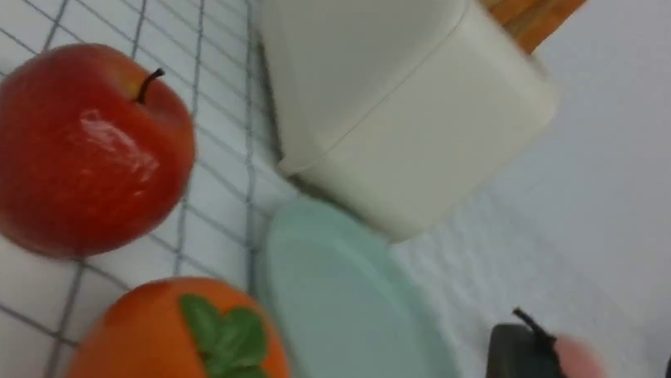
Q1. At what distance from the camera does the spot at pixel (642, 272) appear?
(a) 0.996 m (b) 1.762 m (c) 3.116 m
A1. (a) 0.996 m

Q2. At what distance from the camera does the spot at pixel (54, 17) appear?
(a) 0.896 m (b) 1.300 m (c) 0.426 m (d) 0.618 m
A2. (c) 0.426 m

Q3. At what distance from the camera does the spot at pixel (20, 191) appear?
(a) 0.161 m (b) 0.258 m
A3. (b) 0.258 m

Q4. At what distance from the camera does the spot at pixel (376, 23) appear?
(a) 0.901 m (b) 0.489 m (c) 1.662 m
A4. (b) 0.489 m

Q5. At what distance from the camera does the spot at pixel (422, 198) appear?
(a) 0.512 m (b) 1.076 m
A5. (a) 0.512 m

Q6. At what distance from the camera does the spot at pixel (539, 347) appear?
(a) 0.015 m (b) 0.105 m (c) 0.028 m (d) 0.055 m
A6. (b) 0.105 m

